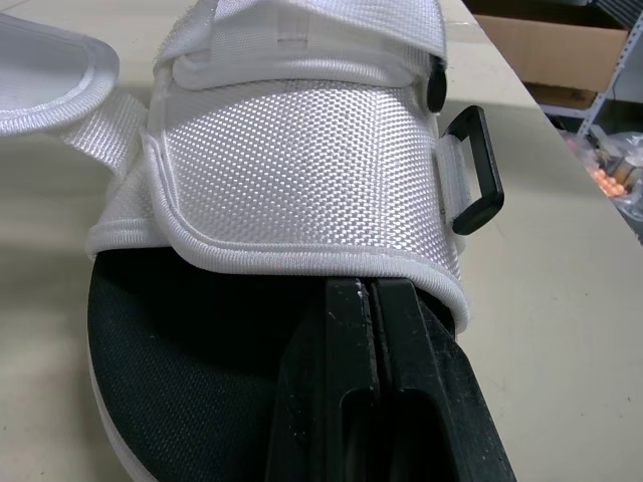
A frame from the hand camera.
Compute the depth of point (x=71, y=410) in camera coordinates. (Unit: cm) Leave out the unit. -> 9.7
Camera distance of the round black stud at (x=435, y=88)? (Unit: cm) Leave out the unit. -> 12.4
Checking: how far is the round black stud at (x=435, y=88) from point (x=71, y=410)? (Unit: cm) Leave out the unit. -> 13.4
